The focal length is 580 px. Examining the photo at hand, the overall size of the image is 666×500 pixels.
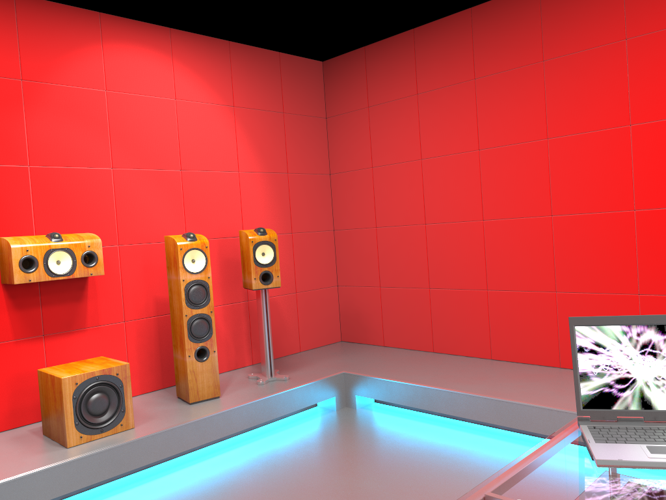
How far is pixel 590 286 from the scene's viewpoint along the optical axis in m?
3.61

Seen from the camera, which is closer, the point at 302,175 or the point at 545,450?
the point at 545,450

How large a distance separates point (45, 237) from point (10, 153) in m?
0.53

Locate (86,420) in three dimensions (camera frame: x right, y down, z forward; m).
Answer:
(-1.27, 0.88, 2.98)

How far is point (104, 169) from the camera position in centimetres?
370

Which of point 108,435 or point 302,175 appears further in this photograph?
point 302,175

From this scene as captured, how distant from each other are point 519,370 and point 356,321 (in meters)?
1.62

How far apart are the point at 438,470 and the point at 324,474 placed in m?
0.58

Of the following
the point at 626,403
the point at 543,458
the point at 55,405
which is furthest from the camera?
the point at 55,405

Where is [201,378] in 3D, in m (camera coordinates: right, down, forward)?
(-0.81, 0.79, 3.56)

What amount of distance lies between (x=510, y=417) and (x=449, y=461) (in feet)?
1.45

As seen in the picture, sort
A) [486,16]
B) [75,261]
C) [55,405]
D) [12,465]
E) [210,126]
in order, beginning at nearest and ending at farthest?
[12,465]
[55,405]
[75,261]
[486,16]
[210,126]

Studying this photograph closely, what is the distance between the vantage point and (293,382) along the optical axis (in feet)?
12.8

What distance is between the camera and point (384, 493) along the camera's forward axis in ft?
8.95

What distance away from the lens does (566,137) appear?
366 centimetres

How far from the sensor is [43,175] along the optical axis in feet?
11.3

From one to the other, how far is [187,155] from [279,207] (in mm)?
907

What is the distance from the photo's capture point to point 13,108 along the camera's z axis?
3324 mm

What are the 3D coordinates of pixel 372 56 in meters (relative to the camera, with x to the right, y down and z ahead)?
(0.33, -1.58, 4.71)

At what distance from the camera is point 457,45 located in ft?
13.6

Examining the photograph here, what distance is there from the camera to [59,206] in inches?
138

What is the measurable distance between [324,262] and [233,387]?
5.15ft

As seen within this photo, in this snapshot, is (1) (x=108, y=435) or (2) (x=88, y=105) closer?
(1) (x=108, y=435)
